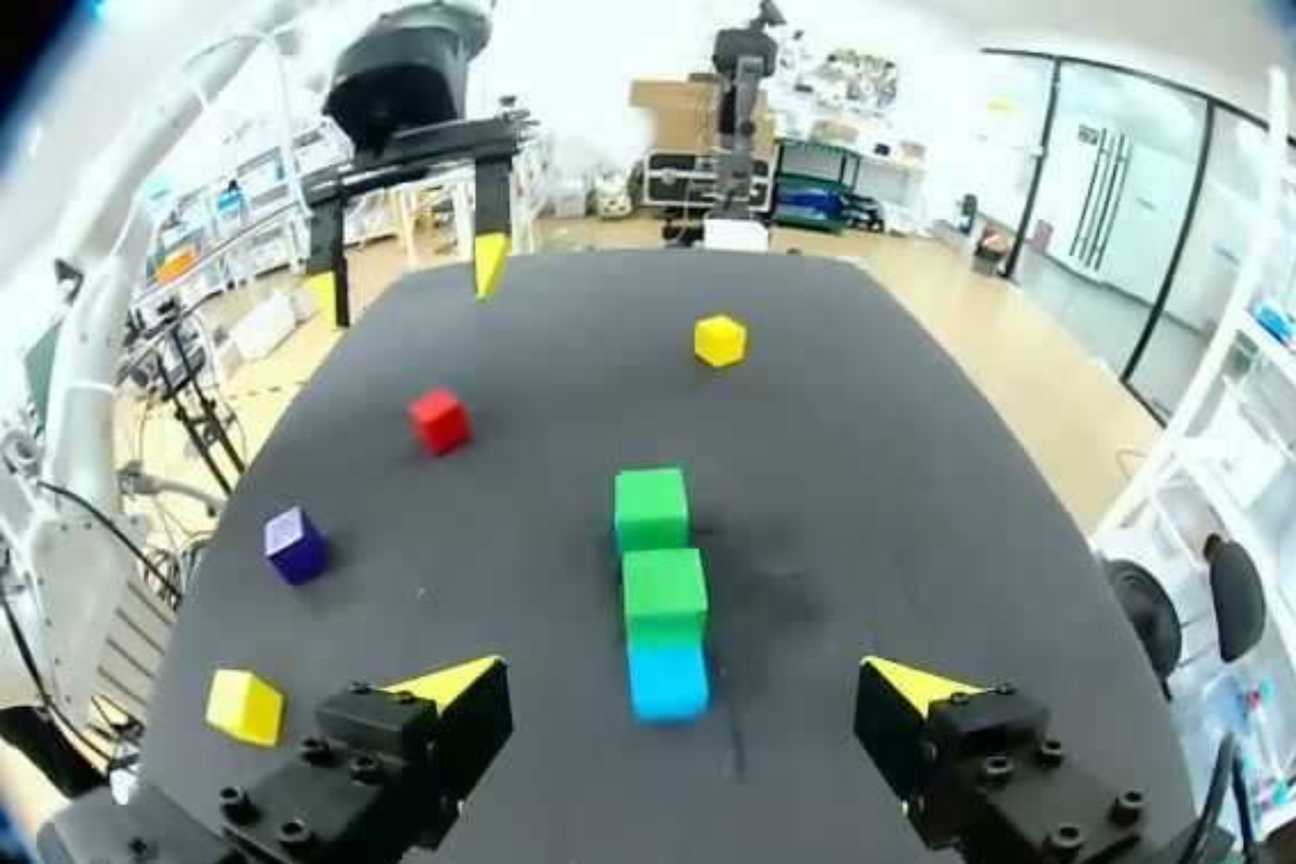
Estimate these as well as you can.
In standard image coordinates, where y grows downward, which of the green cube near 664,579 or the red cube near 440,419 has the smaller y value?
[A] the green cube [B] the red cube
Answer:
B
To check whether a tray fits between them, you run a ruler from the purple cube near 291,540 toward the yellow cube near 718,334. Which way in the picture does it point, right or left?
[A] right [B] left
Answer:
A
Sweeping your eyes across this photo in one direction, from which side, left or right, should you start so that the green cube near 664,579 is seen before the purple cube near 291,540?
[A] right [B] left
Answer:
A
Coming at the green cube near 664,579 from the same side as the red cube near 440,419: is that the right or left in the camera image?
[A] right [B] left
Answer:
B
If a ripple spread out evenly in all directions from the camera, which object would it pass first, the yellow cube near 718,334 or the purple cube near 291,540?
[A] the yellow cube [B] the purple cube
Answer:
B
